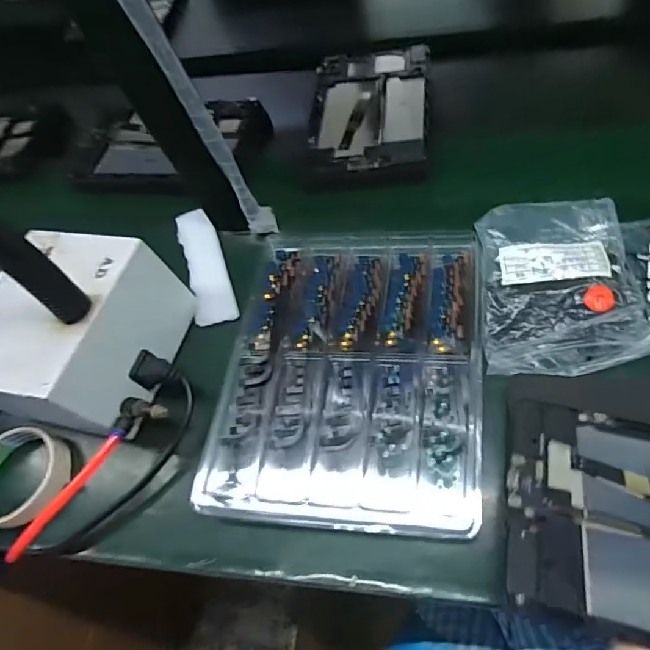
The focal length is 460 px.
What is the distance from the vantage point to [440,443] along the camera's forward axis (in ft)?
1.13

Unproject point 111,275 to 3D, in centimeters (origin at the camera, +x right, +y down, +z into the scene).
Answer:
(-17.6, -4.0, 43.3)

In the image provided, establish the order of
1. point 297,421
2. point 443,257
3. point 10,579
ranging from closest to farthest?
point 297,421 < point 443,257 < point 10,579

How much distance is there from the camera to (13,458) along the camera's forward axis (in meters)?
0.50

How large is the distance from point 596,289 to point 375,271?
0.21 metres

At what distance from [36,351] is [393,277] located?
12.16 inches

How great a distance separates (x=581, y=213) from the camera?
42.9 cm

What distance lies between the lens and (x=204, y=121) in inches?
17.77

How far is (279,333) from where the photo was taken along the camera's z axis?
439 mm

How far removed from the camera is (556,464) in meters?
0.28

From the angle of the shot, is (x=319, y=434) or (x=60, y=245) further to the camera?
(x=60, y=245)

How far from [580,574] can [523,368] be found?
18.6cm

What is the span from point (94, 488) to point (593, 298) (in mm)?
486

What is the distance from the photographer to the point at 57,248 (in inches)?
18.48

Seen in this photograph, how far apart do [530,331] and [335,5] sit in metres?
0.96

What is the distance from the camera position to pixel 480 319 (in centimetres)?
40.5

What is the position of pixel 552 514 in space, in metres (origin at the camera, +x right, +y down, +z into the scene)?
(0.136, 0.113, 0.250)

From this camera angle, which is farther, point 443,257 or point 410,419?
point 443,257

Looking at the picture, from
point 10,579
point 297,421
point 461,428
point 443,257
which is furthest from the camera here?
point 10,579

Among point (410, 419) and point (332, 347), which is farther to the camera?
point (332, 347)

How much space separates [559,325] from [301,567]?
292mm

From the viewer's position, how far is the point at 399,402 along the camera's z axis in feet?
1.22

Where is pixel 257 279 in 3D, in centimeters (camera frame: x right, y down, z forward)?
(-6.1, -4.3, 47.9)
